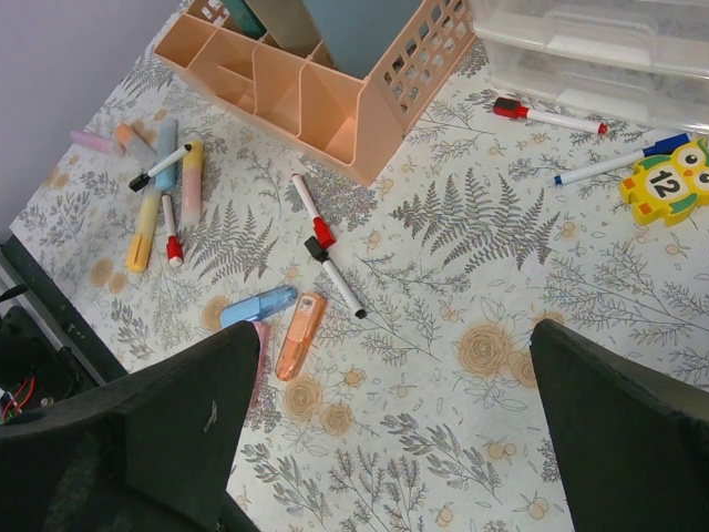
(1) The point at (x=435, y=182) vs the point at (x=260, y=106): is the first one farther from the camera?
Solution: No.
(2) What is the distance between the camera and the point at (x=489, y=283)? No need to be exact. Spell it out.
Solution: Forty centimetres.
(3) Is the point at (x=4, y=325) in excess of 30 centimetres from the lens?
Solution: Yes.
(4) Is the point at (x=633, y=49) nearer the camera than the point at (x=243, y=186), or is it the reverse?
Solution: The point at (x=633, y=49).
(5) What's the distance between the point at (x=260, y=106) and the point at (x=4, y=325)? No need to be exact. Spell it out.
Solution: Forty-six centimetres.
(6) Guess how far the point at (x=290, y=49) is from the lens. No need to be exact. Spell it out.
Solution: Fifty centimetres.
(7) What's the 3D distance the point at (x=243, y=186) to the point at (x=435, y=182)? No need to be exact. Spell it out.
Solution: Twenty-four centimetres.
